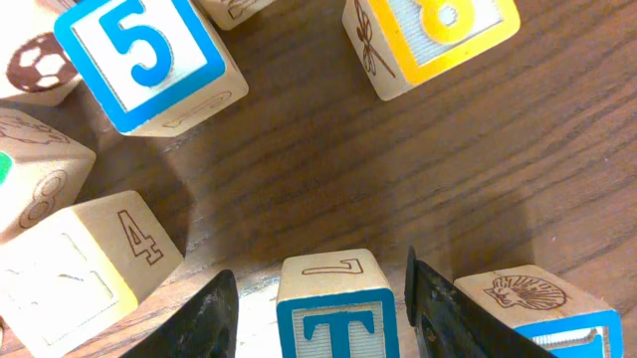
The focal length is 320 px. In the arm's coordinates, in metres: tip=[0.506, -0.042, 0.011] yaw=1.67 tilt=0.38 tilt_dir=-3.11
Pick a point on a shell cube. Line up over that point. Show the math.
Shell cube: pixel (533, 297)
Where the gripper would land: (314, 296)
Offset right in the image ≈ 0.062 m
Offset up in the image ≈ 0.001 m
Image right, in the arm's axes = (cos(yaw), sin(yaw)) = (cos(1.67), sin(1.67)) = (-0.099, 0.995)
Image up, in the arm's axes = (-sin(yaw), cos(yaw)) = (-0.995, -0.099)
Move = offset right × image right + offset up × image up = 0.062 × (-0.099, 0.995) + 0.001 × (-0.995, -0.099) = (-0.007, 0.062) m
New position = tip + move = (0.506, -0.042) + (-0.007, 0.062) = (0.499, 0.020) m
Distance to move = √((-0.007)² + 0.062²) = 0.062 m
Lined up already (within 0.02 m)? 0.062 ≥ 0.02, so no
